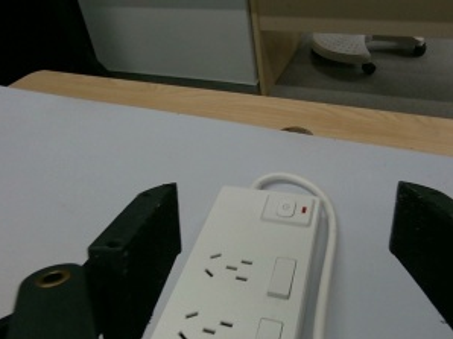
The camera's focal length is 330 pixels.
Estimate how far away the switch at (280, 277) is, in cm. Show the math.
Physical size: about 2.6 cm
Edge pixels: (277, 296), (285, 259)
Size in pixels = sqrt((285 - 277)^2 + (296 - 259)^2) = 38 px
Distance = focal length * physical size / size in pixels = 330 * 2.6 / 38 = 22.6 cm
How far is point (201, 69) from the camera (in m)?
1.616
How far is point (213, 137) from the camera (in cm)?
38.2
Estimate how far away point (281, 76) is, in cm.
181.6
